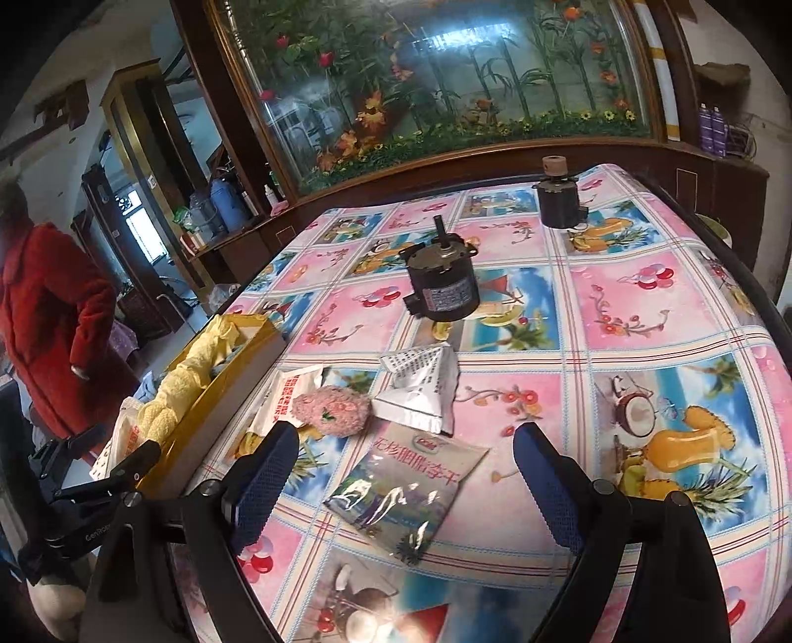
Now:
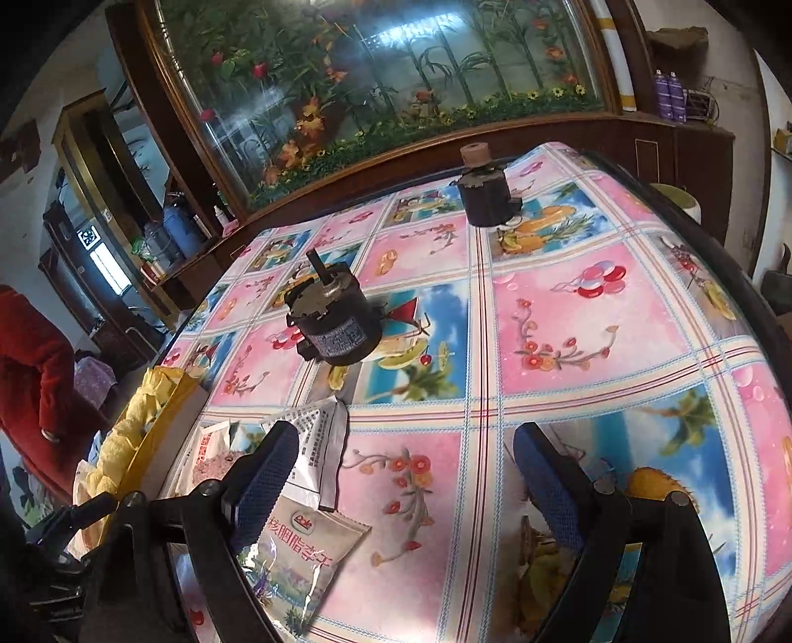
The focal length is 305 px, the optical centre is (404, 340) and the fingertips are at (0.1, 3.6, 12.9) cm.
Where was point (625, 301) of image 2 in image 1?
[674, 294]
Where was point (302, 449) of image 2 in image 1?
[428, 378]
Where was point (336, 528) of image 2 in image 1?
[460, 449]
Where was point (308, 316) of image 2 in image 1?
[429, 270]
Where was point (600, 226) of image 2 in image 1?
[653, 237]
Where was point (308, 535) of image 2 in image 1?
[434, 455]
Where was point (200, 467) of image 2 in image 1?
[285, 406]
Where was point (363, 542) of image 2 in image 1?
[483, 462]
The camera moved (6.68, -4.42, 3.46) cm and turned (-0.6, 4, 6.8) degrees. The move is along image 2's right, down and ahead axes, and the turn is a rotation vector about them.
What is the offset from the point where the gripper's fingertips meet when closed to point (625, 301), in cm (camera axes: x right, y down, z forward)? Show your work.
Match in image 1: (674, 294)
Lens distortion: too large to triangulate
Depth ≈ 17.3 cm
Right of the camera ≈ 15.7 cm
Down from the camera ≈ -2.7 cm
From the fingertips = (right, down, depth) - fingertips = (15.7, -2.7, 17.3) - (0.1, 3.6, 12.9) = (15.6, -6.3, 4.4) cm
Between the fingers? no
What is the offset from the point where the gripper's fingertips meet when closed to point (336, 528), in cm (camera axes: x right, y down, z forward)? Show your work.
Match in image 1: (460, 449)
Lens distortion: too large to triangulate
Depth ≈ 14.4 cm
Right of the camera ≈ -3.8 cm
Down from the camera ≈ 10.5 cm
From the fingertips = (right, down, depth) - fingertips = (-3.8, 10.5, 14.4) - (0.1, 3.6, 12.9) = (-3.9, 6.9, 1.5) cm
Between the fingers? no
